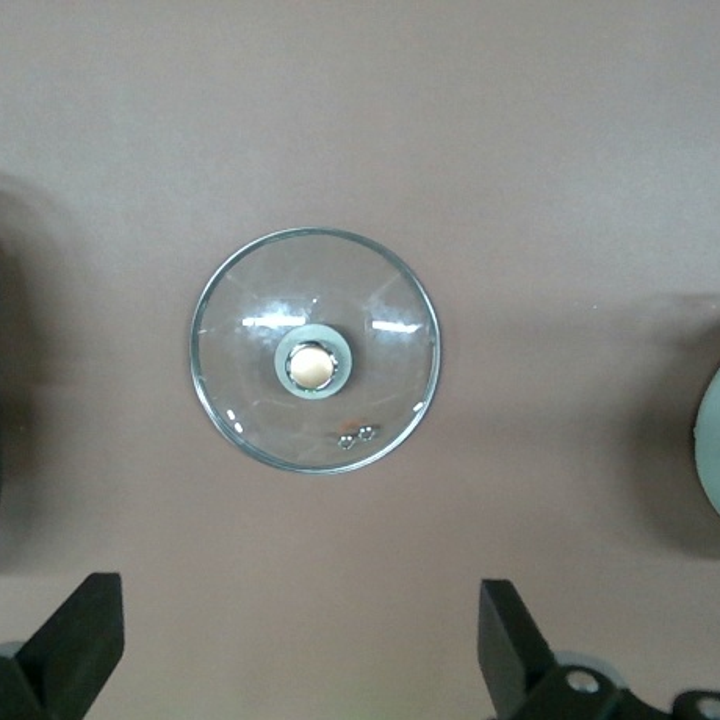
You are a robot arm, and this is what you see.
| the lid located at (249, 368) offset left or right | left by 78 mm |
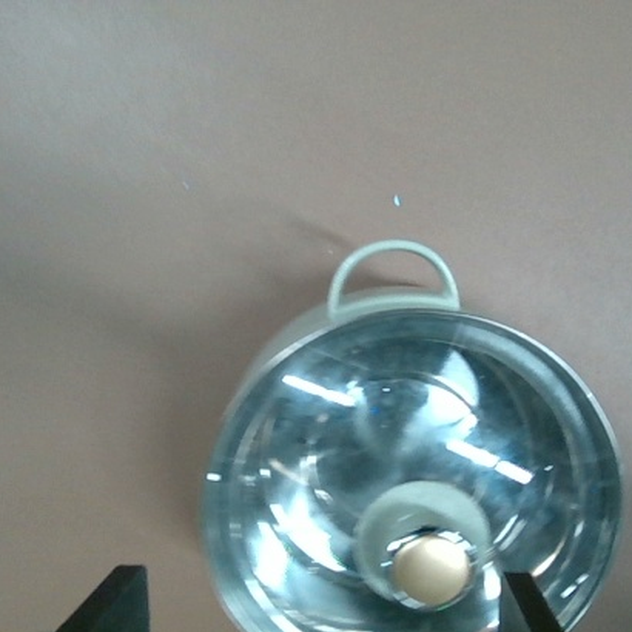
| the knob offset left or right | right by 44 mm |
